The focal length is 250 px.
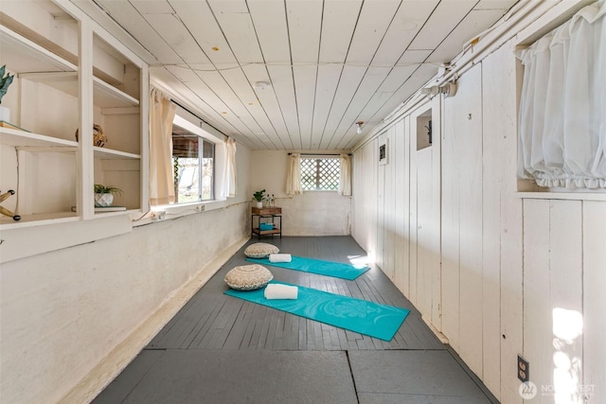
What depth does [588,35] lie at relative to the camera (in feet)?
2.85

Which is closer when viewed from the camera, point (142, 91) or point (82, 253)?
point (82, 253)

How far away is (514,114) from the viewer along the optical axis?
3.86 feet

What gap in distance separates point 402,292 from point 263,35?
8.60ft

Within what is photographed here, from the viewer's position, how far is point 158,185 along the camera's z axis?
6.80 feet

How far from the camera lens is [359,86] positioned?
2.08 meters

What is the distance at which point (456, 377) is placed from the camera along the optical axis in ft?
4.79

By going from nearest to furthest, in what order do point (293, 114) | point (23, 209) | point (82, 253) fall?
point (23, 209) < point (82, 253) < point (293, 114)

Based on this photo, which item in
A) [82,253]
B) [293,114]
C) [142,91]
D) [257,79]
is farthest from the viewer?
[293,114]

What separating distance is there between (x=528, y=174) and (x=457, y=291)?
2.96 ft

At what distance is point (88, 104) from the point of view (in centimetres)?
121

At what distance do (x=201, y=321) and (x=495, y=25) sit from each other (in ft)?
9.17

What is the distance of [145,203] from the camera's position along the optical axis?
5.49ft

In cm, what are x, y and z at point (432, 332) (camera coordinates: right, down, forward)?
(101, 102, 191)

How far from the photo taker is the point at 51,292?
47.3 inches

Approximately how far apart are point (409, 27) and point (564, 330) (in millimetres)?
1539

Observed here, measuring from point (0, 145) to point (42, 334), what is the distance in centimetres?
88

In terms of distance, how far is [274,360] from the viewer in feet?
5.27

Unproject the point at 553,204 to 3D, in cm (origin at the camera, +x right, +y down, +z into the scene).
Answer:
(103, 1, 100)

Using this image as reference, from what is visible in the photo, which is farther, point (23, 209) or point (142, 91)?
point (142, 91)

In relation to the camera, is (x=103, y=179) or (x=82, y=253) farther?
(x=103, y=179)

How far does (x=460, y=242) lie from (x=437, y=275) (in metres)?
0.42

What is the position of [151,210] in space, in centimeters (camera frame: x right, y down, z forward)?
(-127, 7, 206)
